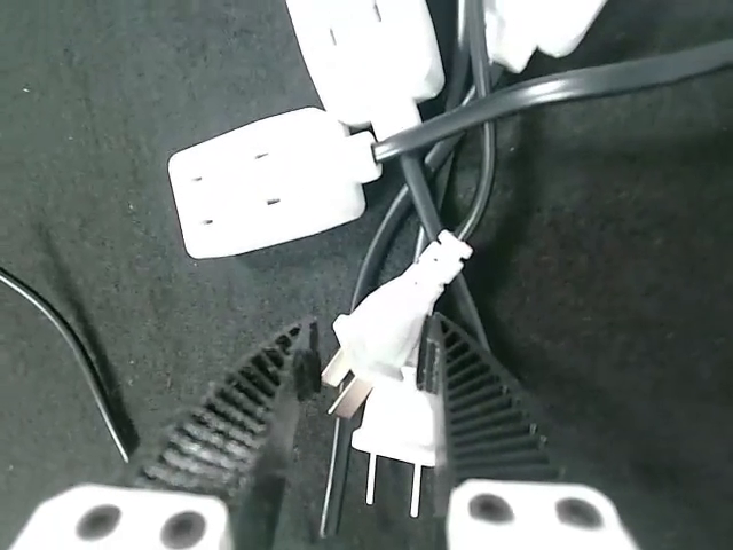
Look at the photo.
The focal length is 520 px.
how about the tilted plug at x=389, y=322, is it farther than 24 centimeters from the camera
[A] No
[B] Yes
Answer:
A
Guess how far the point at x=473, y=276 is from the lens.
[A] 18.9 centimeters
[B] 27.2 centimeters
[C] 39.1 centimeters
[D] 13.1 centimeters
Answer:
D
Find the depth of the point at x=249, y=69.
[A] 15.0 centimeters
[B] 23.4 centimeters
Answer:
A
what depth is the point at x=643, y=383 at
[A] 4.9 centimeters
[B] 18.7 centimeters
[C] 11.9 centimeters
[D] 7.6 centimeters
Answer:
C
Depth check: is the point at x=155, y=80 in front of the point at x=593, y=283 from the camera's point of view?
[A] No
[B] Yes
Answer:
A
Looking at this photo, what's the depth of the point at x=680, y=520?
[A] 11.9 centimeters
[B] 6.2 centimeters
Answer:
A
What's the straight distance from the point at x=593, y=283 over to the tilted plug at x=389, y=322?
[A] 4.8 centimeters
[B] 7.4 centimeters
Answer:
A
